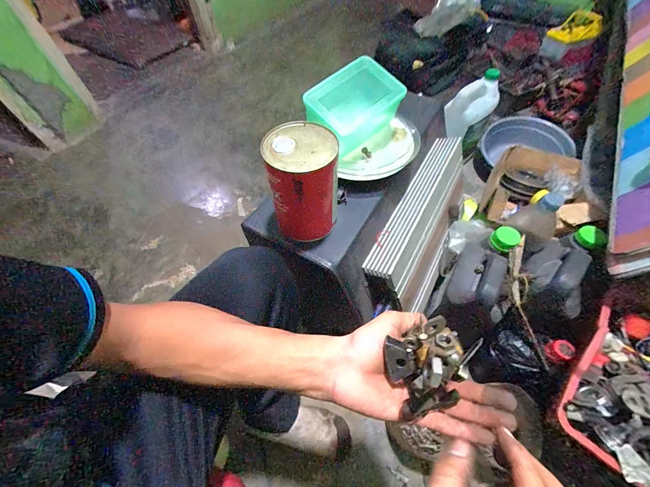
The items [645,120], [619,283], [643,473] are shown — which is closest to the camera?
[643,473]

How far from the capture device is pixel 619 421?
0.392 metres

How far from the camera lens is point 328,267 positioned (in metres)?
0.442

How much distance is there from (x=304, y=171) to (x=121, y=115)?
4.443 ft

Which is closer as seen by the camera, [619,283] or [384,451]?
[619,283]

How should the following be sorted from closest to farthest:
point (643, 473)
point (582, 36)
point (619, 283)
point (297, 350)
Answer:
point (297, 350) → point (643, 473) → point (619, 283) → point (582, 36)

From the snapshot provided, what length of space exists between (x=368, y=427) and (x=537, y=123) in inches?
43.34

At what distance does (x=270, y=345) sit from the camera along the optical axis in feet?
0.941

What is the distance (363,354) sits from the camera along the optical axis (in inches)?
10.19

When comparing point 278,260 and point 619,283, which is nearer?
point 278,260

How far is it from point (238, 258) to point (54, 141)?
56.48 inches

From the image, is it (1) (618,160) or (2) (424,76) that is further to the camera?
(2) (424,76)

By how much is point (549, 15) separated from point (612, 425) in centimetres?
189.1

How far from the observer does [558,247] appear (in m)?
0.556

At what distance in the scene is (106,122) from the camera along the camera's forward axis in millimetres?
1305

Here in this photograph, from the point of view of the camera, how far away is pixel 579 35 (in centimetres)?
115.2

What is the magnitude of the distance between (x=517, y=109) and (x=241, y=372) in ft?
4.891

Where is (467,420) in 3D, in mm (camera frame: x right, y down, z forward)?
(122, 152, 246)

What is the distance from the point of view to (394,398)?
0.846 feet

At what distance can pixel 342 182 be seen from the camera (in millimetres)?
493

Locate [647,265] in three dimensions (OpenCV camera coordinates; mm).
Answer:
(453, 31, 400)

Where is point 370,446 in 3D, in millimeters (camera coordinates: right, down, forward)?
(100, 444, 622)

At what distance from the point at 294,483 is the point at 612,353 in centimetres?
62.7
